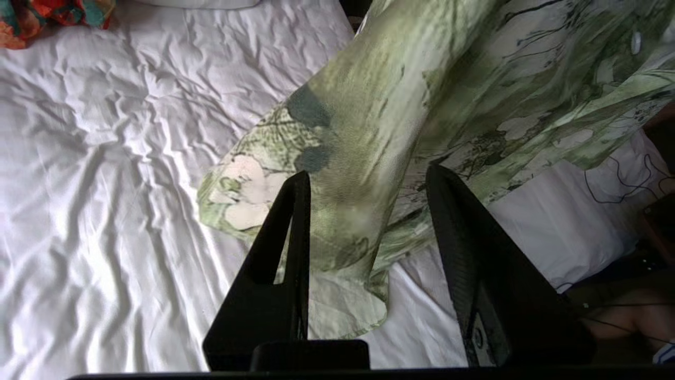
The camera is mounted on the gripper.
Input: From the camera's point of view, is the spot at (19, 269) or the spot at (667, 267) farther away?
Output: the spot at (667, 267)
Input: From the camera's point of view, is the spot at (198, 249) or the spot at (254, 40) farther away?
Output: the spot at (254, 40)
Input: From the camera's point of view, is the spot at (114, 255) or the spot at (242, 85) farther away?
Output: the spot at (242, 85)
